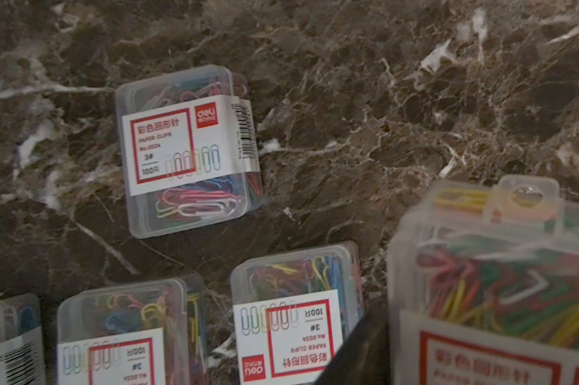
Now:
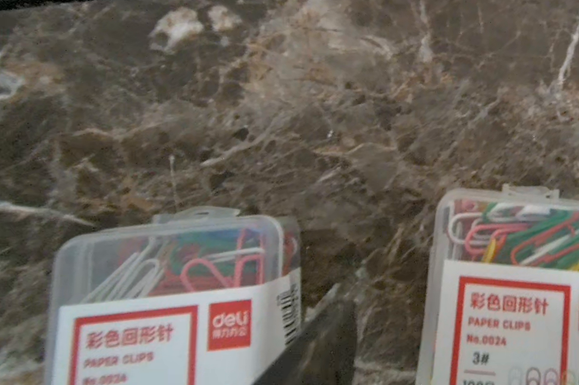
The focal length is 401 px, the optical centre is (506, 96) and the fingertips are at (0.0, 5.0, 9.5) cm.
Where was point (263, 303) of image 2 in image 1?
[222, 103]
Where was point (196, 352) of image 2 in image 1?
[192, 131]
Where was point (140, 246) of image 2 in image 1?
[158, 92]
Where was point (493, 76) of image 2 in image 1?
out of view
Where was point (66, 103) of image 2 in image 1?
[105, 28]
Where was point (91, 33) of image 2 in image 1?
out of view
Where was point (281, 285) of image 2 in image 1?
[233, 99]
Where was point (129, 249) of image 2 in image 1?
[153, 93]
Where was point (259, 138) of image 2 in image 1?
[217, 33]
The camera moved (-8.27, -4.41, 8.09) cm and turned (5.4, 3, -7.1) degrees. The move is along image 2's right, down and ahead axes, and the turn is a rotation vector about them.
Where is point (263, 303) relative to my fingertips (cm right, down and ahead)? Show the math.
In image 1: (222, 103)
Lens distortion: small
Corrected for the turn = (222, 103) rotated by (-5.4, -3, 7.1) degrees = (188, 104)
Shift in y = 104 - 303 = -199 px
Pixels from centre = 104 - 96 = 8 px
Depth = (focal length * move down - pixels from centre * move ahead) / shift = (401 * (-4.41) - 8 * 8.09) / (-199) = (-1768.41 - 64.72) / (-199) = -1833.13 / (-199) = 9.2 cm
Right of the camera ~ -5.6 cm
Down from the camera ~ 4.5 cm
From the fingertips = (right, down, depth) - fingertips = (-5.6, 4.5, 9.2) - (0.0, 5.0, 9.5) = (-5.6, -0.5, -0.3) cm
Between the fingers? no
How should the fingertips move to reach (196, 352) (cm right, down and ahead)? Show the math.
In image 1: (192, 131)
Lens distortion: small
Corrected for the turn = (192, 131) rotated by (-5.4, -3, 7.1) degrees = (149, 129)
Shift in y = 129 - 352 = -223 px
Pixels from centre = 129 - 96 = 33 px
Depth = (focal length * move down - pixels from centre * move ahead) / shift = (401 * (-4.41) - 33 * 8.09) / (-223) = (-1768.41 - 266.97) / (-223) = -2035.38 / (-223) = 9.1 cm
Right of the camera ~ -7.1 cm
Down from the camera ~ 5.5 cm
From the fingertips = (right, down, depth) - fingertips = (-7.1, 5.5, 9.1) - (0.0, 5.0, 9.5) = (-7.1, 0.5, -0.4) cm
Between the fingers? no
